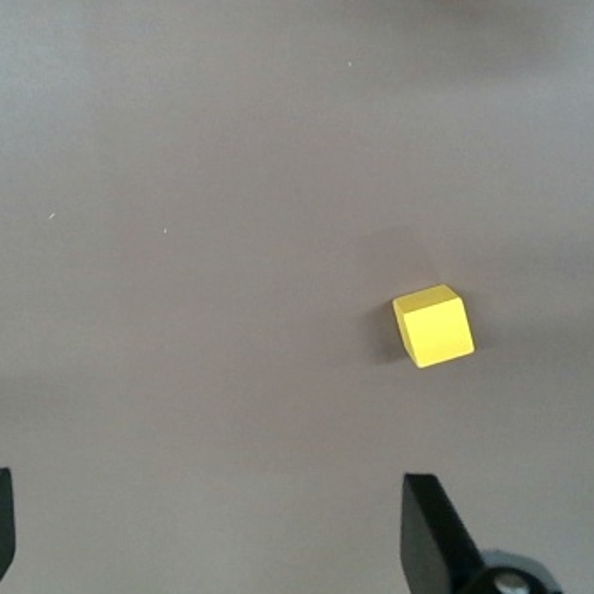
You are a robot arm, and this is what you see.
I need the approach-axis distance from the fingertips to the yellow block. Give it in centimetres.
38

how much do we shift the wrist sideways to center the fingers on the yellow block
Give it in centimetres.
16 to the right

